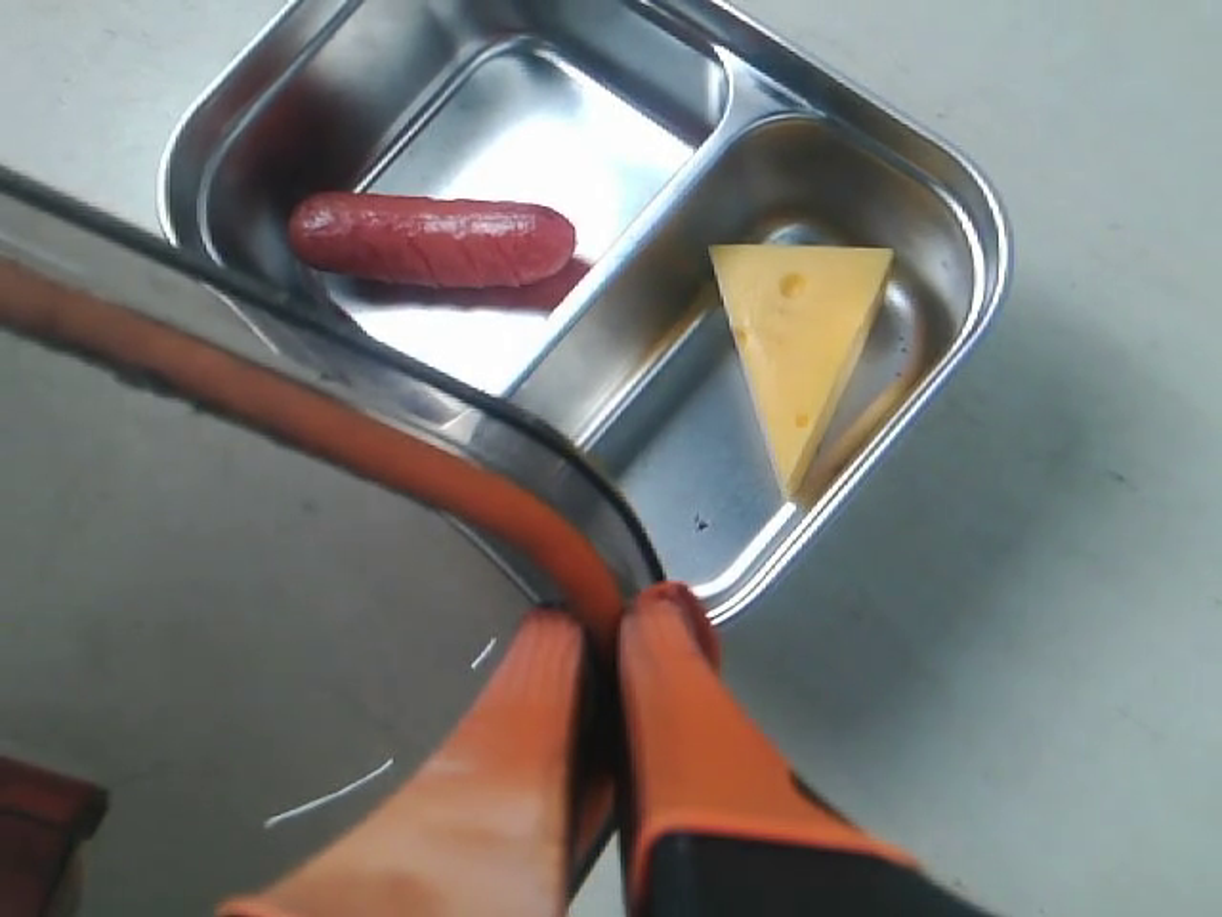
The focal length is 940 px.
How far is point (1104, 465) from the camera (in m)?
0.266
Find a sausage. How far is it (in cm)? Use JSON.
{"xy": [430, 239], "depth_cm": 29.8}
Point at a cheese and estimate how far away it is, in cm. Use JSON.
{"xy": [799, 323], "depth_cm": 25.9}
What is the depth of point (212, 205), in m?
0.293
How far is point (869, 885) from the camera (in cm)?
6.2
